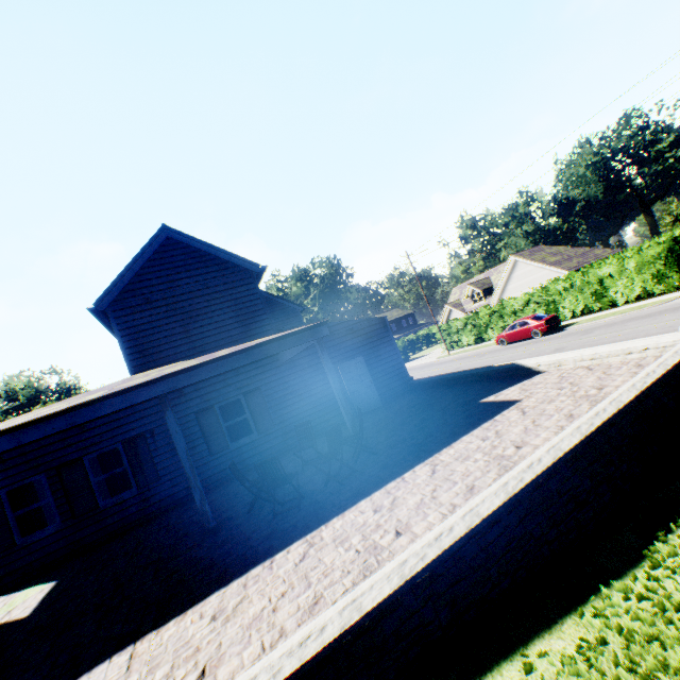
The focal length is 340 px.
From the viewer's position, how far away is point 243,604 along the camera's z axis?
4.25m

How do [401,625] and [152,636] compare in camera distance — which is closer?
[401,625]

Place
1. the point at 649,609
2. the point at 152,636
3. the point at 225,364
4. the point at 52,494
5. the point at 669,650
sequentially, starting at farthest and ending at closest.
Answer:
1. the point at 52,494
2. the point at 225,364
3. the point at 152,636
4. the point at 649,609
5. the point at 669,650

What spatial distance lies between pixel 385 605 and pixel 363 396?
11110 millimetres

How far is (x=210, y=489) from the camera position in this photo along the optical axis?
1135 centimetres

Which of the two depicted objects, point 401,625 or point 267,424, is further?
point 267,424

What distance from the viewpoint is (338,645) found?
283cm

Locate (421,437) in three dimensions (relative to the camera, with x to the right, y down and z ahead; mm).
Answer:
(1901, 2274, 7953)

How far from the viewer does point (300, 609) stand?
3740mm

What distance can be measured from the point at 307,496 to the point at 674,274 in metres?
25.9

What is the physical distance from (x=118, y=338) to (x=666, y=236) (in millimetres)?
50031

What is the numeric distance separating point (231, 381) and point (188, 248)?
5358mm

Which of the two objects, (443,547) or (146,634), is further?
(146,634)

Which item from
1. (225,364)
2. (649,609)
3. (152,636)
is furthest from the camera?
(225,364)

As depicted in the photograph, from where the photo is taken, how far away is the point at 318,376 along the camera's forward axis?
1384 cm

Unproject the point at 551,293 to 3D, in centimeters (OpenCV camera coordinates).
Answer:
(1710, -373, 2742)

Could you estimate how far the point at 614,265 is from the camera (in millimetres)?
23828

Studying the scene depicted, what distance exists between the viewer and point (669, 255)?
67.7 feet

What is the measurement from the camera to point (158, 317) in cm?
1205

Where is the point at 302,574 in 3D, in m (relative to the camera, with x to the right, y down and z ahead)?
(-0.49, 3.02, 4.38)

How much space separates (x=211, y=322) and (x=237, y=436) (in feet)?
14.2

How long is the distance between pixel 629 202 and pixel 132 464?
9654 centimetres

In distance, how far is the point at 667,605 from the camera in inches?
113
